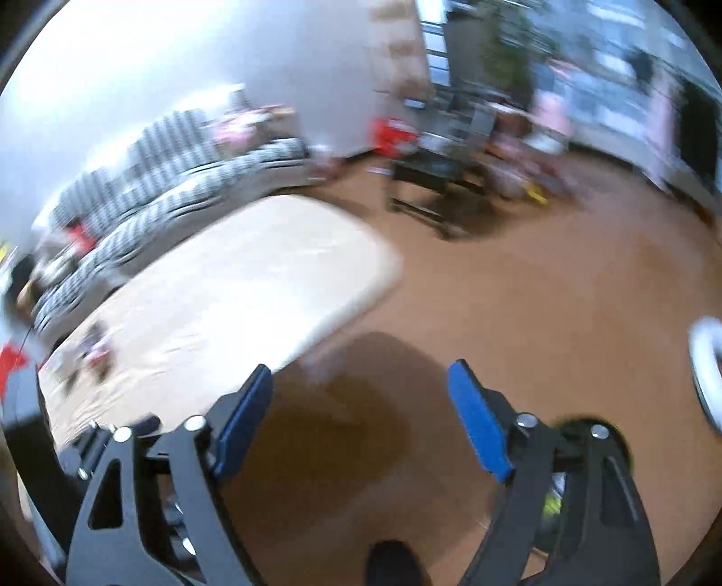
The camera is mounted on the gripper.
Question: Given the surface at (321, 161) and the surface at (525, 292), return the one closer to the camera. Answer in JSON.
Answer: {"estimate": "surface at (525, 292)"}

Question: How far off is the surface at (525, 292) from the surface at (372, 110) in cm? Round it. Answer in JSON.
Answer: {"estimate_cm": 191}

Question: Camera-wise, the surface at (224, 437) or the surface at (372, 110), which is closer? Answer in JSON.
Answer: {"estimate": "surface at (224, 437)"}

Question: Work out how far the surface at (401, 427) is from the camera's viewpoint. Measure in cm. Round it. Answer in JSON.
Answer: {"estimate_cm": 62}

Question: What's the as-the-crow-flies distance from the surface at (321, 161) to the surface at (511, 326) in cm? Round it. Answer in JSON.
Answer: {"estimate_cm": 163}

